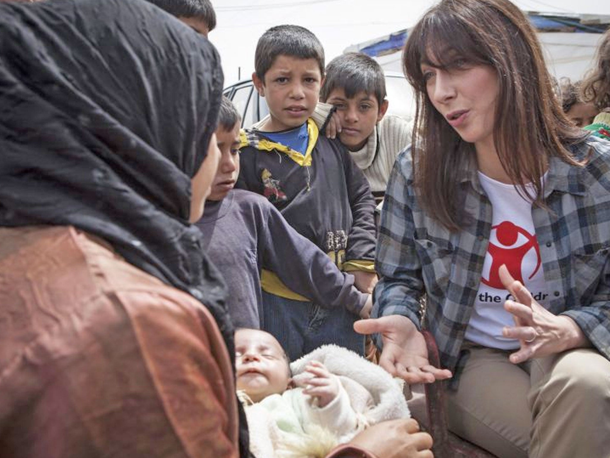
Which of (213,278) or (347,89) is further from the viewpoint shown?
(347,89)

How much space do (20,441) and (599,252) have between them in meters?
1.85

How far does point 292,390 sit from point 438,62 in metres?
1.26

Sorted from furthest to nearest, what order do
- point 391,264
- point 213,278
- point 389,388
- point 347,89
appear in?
1. point 347,89
2. point 391,264
3. point 389,388
4. point 213,278

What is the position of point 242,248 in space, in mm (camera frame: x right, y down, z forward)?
(-259, 79, 2539)

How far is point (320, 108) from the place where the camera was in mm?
3271

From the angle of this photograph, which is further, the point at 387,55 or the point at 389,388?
the point at 387,55

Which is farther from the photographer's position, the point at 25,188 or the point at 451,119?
the point at 451,119

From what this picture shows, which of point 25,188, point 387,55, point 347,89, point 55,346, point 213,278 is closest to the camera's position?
point 55,346

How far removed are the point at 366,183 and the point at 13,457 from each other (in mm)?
2489

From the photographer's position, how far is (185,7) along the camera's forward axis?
3104 millimetres

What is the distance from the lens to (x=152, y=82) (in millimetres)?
1147

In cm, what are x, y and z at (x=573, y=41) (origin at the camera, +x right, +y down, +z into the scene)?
(480, -335, 1105)

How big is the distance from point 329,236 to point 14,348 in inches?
83.5

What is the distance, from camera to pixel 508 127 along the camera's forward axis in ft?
6.97

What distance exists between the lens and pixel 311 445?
5.95 feet

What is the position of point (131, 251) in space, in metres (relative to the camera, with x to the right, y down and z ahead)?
(-0.28, 0.04, 1.02)

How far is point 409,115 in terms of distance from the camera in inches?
259

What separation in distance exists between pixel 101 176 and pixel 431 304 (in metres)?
1.58

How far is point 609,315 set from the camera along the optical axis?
2004 millimetres

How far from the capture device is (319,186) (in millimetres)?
2947

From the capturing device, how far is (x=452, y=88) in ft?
7.06

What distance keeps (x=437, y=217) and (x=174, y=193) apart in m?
1.33
